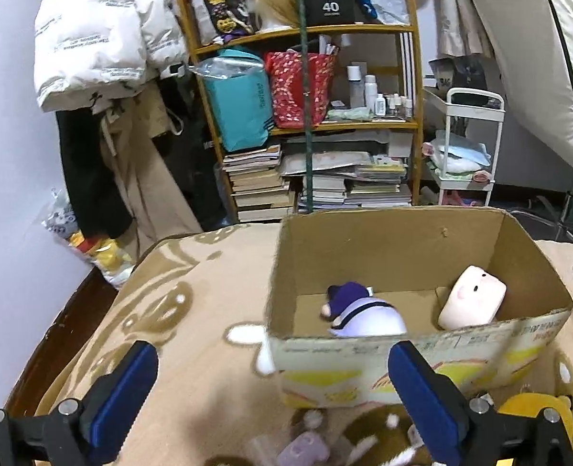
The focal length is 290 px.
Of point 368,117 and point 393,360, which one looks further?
point 368,117

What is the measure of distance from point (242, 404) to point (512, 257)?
1.006ft

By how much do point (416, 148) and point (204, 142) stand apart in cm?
74.8

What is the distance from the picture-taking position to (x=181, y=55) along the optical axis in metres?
0.715

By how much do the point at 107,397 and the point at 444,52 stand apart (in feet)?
4.102

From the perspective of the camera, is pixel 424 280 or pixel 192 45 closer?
pixel 424 280

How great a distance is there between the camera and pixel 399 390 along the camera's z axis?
0.093 metres

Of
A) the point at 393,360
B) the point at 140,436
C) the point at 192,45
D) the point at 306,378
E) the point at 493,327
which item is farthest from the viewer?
the point at 192,45

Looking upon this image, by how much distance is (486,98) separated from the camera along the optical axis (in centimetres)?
62.2

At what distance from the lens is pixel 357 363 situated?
0.564ft

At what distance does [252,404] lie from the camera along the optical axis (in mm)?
233

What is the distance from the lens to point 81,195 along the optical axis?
0.760 m

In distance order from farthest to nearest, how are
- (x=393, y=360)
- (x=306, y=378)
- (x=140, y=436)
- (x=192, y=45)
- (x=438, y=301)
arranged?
(x=192, y=45) > (x=438, y=301) > (x=140, y=436) > (x=306, y=378) > (x=393, y=360)

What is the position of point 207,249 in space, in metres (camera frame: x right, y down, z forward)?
(-0.127, 0.025, 0.463)

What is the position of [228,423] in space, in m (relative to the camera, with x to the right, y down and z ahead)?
(-0.051, 0.168, 0.219)

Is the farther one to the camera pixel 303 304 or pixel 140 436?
pixel 303 304

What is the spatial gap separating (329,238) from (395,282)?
0.319ft

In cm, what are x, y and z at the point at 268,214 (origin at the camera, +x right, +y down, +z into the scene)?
(-6.5, -7.0, 108.5)

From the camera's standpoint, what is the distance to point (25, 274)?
0.721 metres

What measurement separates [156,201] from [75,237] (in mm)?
322

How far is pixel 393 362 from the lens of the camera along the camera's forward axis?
0.332 feet

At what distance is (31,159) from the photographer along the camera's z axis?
725 mm

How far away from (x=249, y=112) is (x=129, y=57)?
1.324 ft
